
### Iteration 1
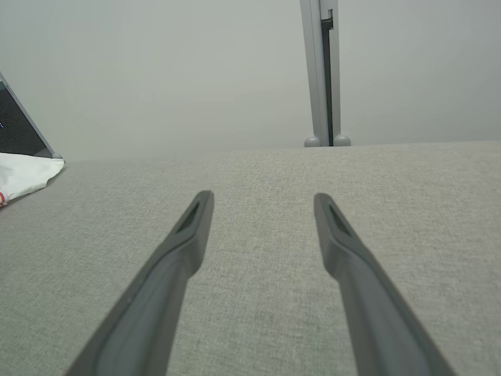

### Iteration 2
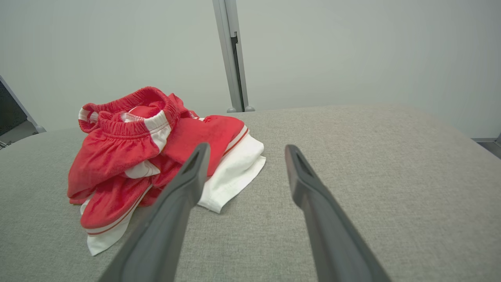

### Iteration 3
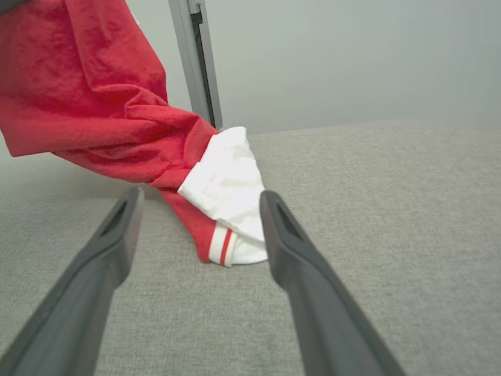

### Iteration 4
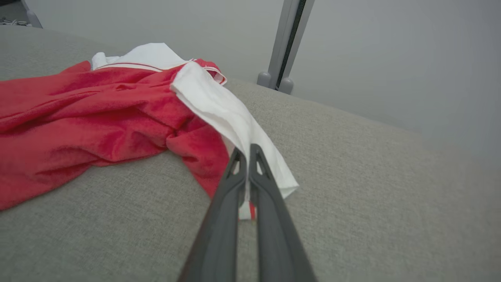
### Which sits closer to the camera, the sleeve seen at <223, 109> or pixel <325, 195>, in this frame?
The sleeve seen at <223, 109>

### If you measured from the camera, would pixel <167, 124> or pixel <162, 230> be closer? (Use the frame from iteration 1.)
Pixel <162, 230>

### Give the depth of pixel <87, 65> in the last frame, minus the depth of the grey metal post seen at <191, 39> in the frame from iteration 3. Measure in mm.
-356 millimeters

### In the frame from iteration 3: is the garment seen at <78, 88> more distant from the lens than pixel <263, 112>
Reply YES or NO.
NO

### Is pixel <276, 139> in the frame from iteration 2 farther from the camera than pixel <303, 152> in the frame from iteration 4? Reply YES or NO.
YES

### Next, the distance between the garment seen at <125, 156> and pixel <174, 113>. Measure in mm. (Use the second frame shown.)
~64 millimeters

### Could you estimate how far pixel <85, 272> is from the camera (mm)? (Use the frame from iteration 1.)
~224 millimeters

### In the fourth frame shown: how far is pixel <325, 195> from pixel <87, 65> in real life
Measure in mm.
~304 millimeters

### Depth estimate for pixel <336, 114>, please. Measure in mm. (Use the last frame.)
~285 millimeters

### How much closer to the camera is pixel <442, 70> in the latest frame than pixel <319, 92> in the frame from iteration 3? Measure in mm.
213 millimeters

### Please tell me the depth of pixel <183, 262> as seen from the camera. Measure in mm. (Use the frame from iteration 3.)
~218 millimeters

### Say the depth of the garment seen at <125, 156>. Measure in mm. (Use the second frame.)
~180 millimeters

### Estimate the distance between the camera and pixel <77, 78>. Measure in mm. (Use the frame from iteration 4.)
~188 millimeters

